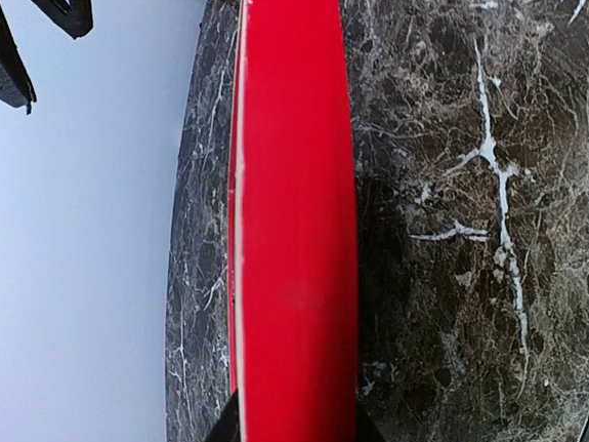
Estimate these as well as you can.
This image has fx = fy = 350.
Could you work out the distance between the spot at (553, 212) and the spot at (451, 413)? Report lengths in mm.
179 millimeters
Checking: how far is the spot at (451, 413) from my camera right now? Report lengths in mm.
245 millimeters
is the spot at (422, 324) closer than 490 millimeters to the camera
yes
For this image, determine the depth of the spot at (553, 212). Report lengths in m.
0.204 meters
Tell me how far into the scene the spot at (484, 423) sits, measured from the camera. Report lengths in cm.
22.2 centimeters
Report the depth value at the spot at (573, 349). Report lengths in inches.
7.2 inches
